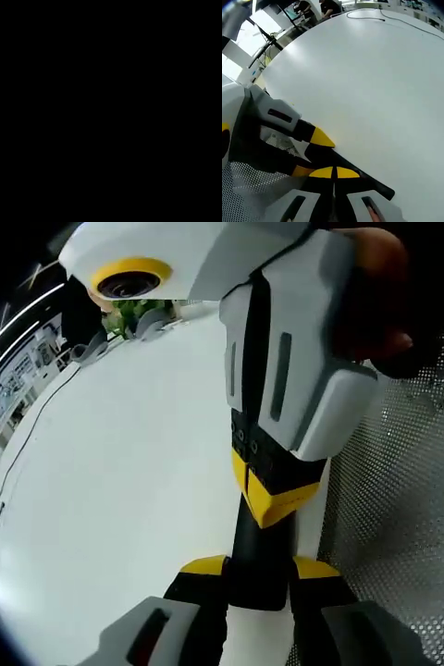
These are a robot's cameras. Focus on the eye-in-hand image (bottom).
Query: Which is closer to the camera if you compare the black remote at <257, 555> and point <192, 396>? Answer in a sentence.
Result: Between the black remote at <257, 555> and point <192, 396>, the one closer to the camera is the black remote at <257, 555>.
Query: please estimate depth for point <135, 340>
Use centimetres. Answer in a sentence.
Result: The camera is separated from point <135, 340> by 51.7 centimetres.
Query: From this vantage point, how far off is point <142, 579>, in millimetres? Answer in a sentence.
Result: Measured from the camera, point <142, 579> is 118 millimetres away.
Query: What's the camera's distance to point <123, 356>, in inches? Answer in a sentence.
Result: The estimated depth of point <123, 356> from the camera is 17.2 inches.
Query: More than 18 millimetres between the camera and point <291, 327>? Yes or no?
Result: Yes.
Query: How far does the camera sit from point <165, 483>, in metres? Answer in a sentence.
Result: From where the picture was taken, point <165, 483> is about 0.170 metres away.
